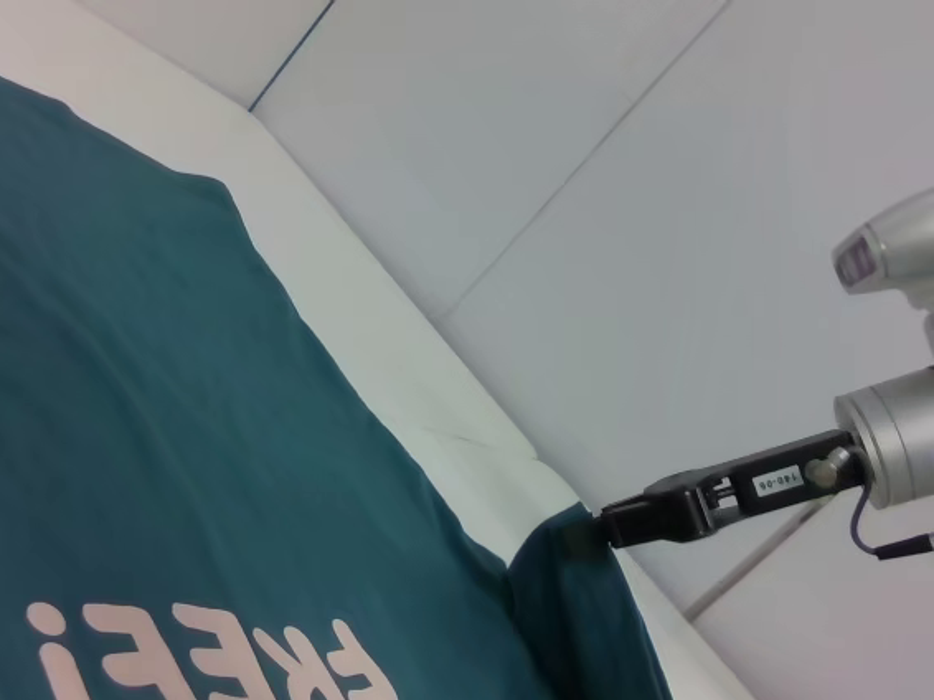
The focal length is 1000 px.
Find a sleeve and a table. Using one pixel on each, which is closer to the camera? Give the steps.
Sleeve: at (589, 644), depth ≈ 52.9 cm
Table: at (406, 397), depth ≈ 77.6 cm
Depths: 52.9 < 77.6
Closer to the camera: sleeve
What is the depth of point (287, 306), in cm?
71.8
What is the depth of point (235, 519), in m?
0.445
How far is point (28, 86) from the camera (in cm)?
69.5
